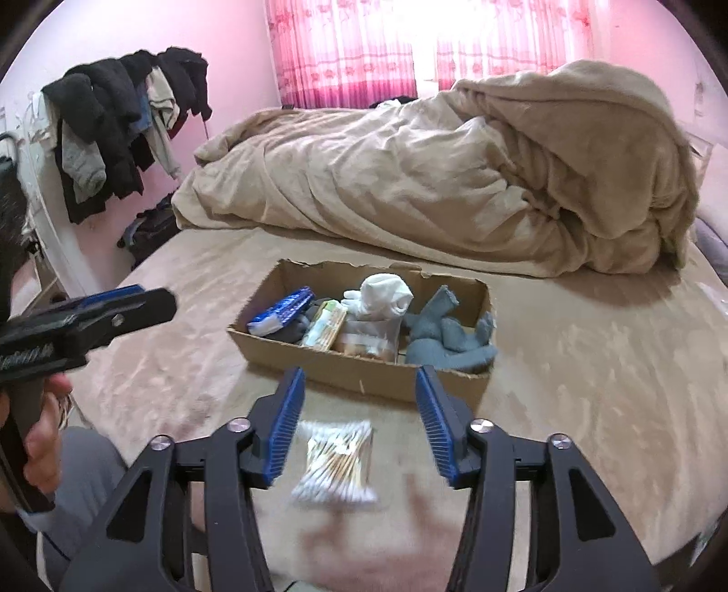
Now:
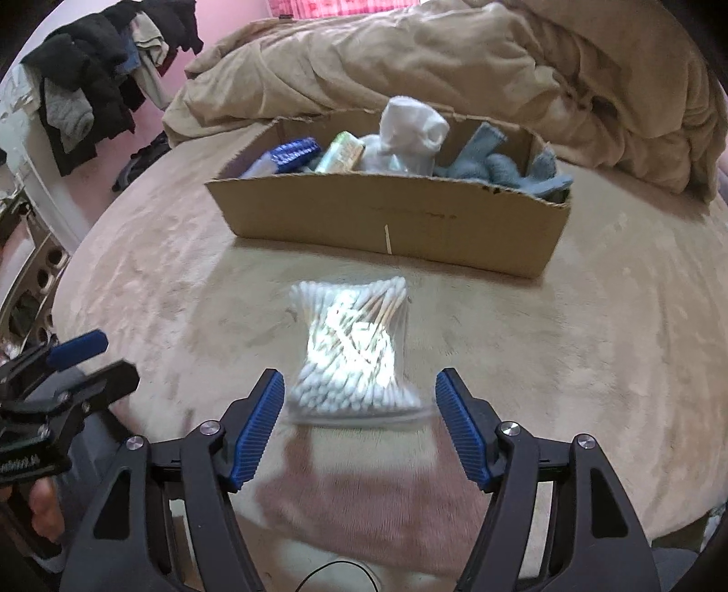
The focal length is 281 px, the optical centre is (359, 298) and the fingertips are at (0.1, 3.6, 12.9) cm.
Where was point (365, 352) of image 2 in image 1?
[342, 468]
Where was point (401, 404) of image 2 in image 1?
[364, 499]
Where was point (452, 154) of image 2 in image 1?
[419, 303]
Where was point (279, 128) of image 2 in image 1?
[281, 270]
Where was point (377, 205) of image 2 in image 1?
[353, 371]
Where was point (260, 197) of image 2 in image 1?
[268, 350]
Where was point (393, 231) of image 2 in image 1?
[365, 384]
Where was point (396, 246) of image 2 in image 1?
[367, 391]
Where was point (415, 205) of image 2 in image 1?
[378, 375]
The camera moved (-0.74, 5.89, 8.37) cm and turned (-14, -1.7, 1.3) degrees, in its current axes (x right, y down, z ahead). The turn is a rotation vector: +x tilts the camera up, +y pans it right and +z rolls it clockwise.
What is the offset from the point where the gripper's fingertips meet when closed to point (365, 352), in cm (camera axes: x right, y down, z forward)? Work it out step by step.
Match in image 1: (342, 468)
Lens distortion: too large to triangulate
Estimated depth ≈ 13.5 cm
Right of the camera = (x − centre x) × depth / focal length = (365 − 359) × 13.5 / 281 = 0.3 cm
Down from the camera = (y − centre y) × depth / focal length = (352 − 298) × 13.5 / 281 = 2.6 cm
Offset = (right, down, depth) − fingertips = (0.3, 2.6, 13.5) − (0.1, 3.6, 12.9) = (0.2, -1.0, 0.6) cm
Is that point where the fingertips would close? maybe
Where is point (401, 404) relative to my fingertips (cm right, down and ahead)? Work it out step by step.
Match in image 1: (364, 499)
Lens distortion: large, but it has little effect on this depth
Without the rotation = (364, 499) rotated by (14, 1.7, -1.3) degrees = (375, 409)
Parallax in x = 375 − 401 = -26 px
Pixels from centre = 375 − 359 = 16 px
Depth = (focal length × move right − pixels from centre × move ahead) / parallax = (281 × (-0.74) − 16 × 8.37) / (-26) = (-207.94 − 133.92) / (-26) = -341.86 / (-26) = 13.1 cm
Right of the camera ≈ 2.1 cm
Down from the camera ≈ 5.3 cm
Offset = (right, down, depth) − fingertips = (2.1, 5.3, 13.1) − (0.1, 3.6, 12.9) = (2.0, 1.7, 0.2) cm
Is that point where the fingertips would close? maybe
